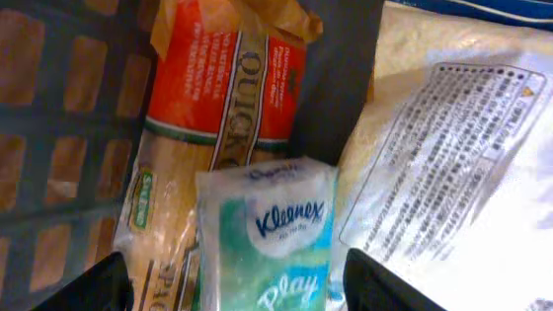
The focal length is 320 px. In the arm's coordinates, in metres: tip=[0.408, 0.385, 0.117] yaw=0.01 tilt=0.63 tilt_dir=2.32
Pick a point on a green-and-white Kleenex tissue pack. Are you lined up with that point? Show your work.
Green-and-white Kleenex tissue pack: pixel (262, 244)
Going straight down, the gripper lands at: (263, 248)
Offset right in the picture: about -0.001 m
Offset up in the picture: about 0.001 m
Picture right, in the arm's axes = (cos(yaw), sin(yaw)) = (cos(0.01), sin(0.01)) = (1.000, 0.010)
Picture up, in the arm's axes = (-sin(yaw), cos(yaw)) = (-0.010, 1.000)
Move = offset right * picture right + offset up * picture up = -0.001 * (1.000, 0.010) + 0.001 * (-0.010, 1.000) = (-0.001, 0.001) m
Target = tip + move = (0.408, 0.385) + (-0.001, 0.001) = (0.407, 0.386) m
Length of the move = sqrt((-0.001)^2 + 0.001^2) = 0.001 m
Lined up (within 0.02 m)? 0.001 < 0.02, so yes
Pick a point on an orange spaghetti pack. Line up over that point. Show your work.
Orange spaghetti pack: pixel (217, 86)
Going straight down, the gripper lands at: (263, 248)
Offset right in the picture: about -0.023 m
Offset up in the picture: about 0.061 m
Picture right, in the arm's axes = (cos(yaw), sin(yaw)) = (cos(0.01), sin(0.01)) = (1.000, 0.010)
Picture up, in the arm's axes = (-sin(yaw), cos(yaw)) = (-0.010, 1.000)
Move = offset right * picture right + offset up * picture up = -0.023 * (1.000, 0.010) + 0.061 * (-0.010, 1.000) = (-0.024, 0.061) m
Target = tip + move = (0.408, 0.385) + (-0.024, 0.061) = (0.384, 0.446) m
Length of the move = sqrt((-0.024)^2 + 0.061^2) = 0.066 m
Lined up to begin with (within 0.02 m)? 0.066 >= 0.02, so no
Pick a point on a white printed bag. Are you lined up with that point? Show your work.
White printed bag: pixel (454, 154)
Going straight down, the gripper lands at: (263, 248)
Offset right in the picture: about 0.062 m
Offset up in the picture: about 0.034 m
Picture right, in the arm's axes = (cos(yaw), sin(yaw)) = (cos(0.01), sin(0.01)) = (1.000, 0.010)
Picture up, in the arm's axes = (-sin(yaw), cos(yaw)) = (-0.010, 1.000)
Move = offset right * picture right + offset up * picture up = 0.062 * (1.000, 0.010) + 0.034 * (-0.010, 1.000) = (0.062, 0.035) m
Target = tip + move = (0.408, 0.385) + (0.062, 0.035) = (0.470, 0.420) m
Length of the move = sqrt(0.062^2 + 0.035^2) = 0.071 m
Lined up (within 0.02 m)? 0.071 >= 0.02, so no
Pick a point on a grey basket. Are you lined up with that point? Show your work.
Grey basket: pixel (10, 124)
Going straight down, the gripper lands at: (263, 248)
Offset right in the picture: about -0.070 m
Offset up in the picture: about 0.043 m
Picture right, in the arm's axes = (cos(yaw), sin(yaw)) = (cos(0.01), sin(0.01)) = (1.000, 0.010)
Picture up, in the arm's axes = (-sin(yaw), cos(yaw)) = (-0.010, 1.000)
Move = offset right * picture right + offset up * picture up = -0.070 * (1.000, 0.010) + 0.043 * (-0.010, 1.000) = (-0.070, 0.042) m
Target = tip + move = (0.408, 0.385) + (-0.070, 0.042) = (0.338, 0.427) m
Length of the move = sqrt((-0.070)^2 + 0.042^2) = 0.082 m
Lined up (within 0.02 m)? 0.082 >= 0.02, so no
